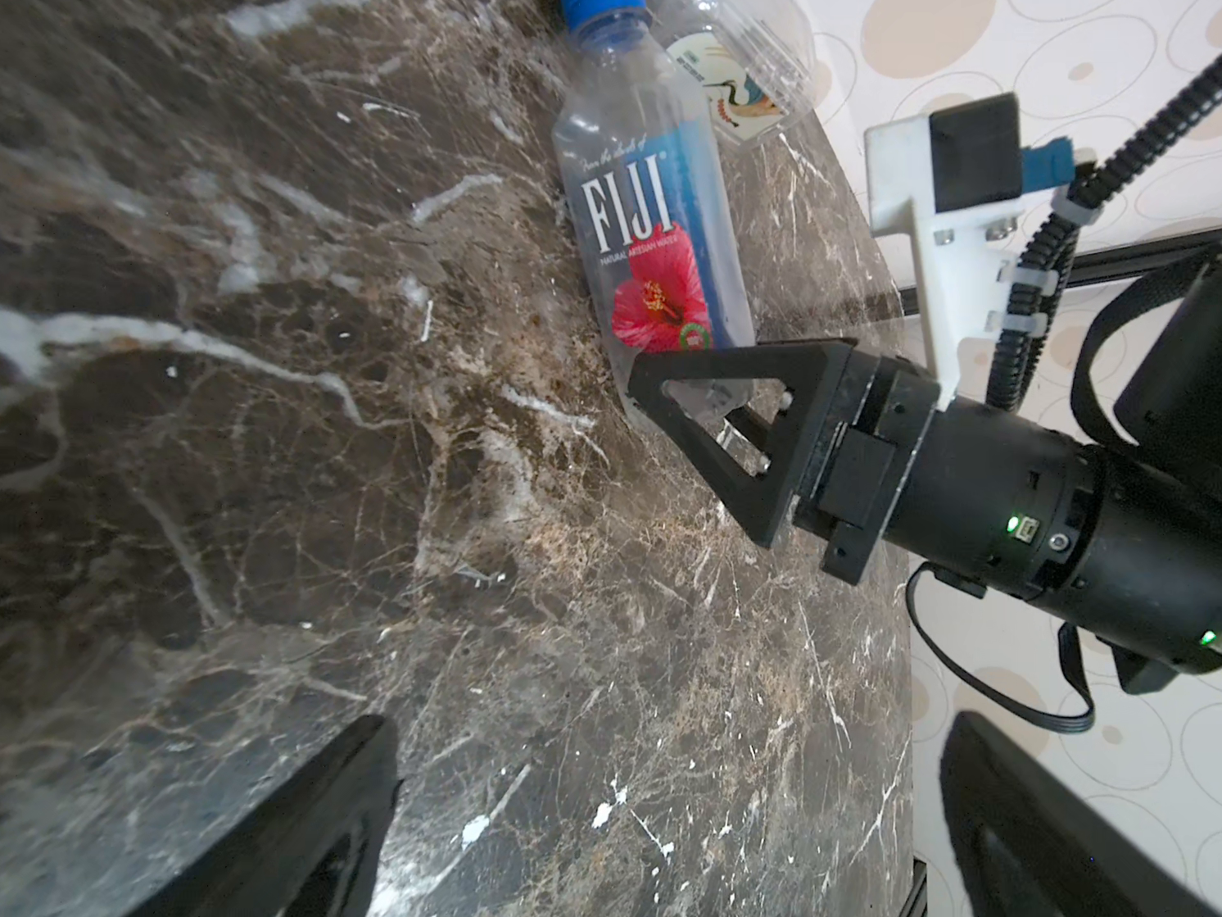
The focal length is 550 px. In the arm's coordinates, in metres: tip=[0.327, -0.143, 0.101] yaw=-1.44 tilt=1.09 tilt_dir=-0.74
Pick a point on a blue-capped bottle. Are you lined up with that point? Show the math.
Blue-capped bottle: at (631, 133)
Where the gripper would land if lowered vertically: (367, 667)
Gap right in the picture ≈ 0.064 m
Gap up in the picture ≈ 0.166 m
Picture right, in the arm's axes = (cos(yaw), sin(yaw)) = (cos(-1.44), sin(-1.44)) = (0.130, -0.991)
Picture up, in the arm's axes = (-sin(yaw), cos(yaw)) = (0.991, 0.130)
Move = gap right × picture right + gap up × picture up = 0.064 × (0.130, -0.991) + 0.166 × (0.991, 0.130) = (0.173, -0.042) m
New position = tip + move = (0.327, -0.143) + (0.173, -0.042) = (0.500, -0.185) m
Length of the move = √(0.173² + (-0.042)²) = 0.178 m
Lined up (within 0.02 m)? 0.178 ≥ 0.02, so no
